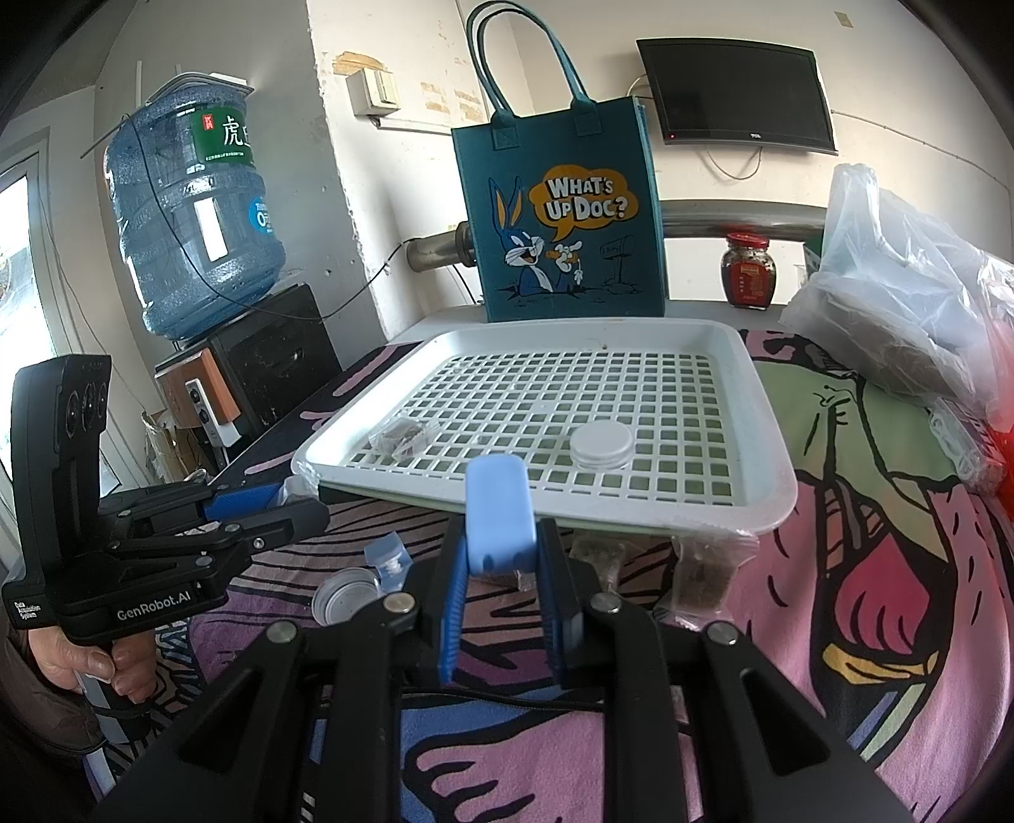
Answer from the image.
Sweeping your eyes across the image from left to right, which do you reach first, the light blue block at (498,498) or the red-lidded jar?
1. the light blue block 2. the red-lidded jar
1
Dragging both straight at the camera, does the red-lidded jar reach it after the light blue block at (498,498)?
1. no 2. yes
2
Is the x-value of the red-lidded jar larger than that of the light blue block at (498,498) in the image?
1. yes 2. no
1
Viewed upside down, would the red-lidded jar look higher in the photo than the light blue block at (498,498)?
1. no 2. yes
1
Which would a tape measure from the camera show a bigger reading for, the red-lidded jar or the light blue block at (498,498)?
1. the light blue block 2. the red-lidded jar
2
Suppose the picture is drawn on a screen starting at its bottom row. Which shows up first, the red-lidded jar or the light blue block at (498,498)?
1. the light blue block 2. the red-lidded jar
1
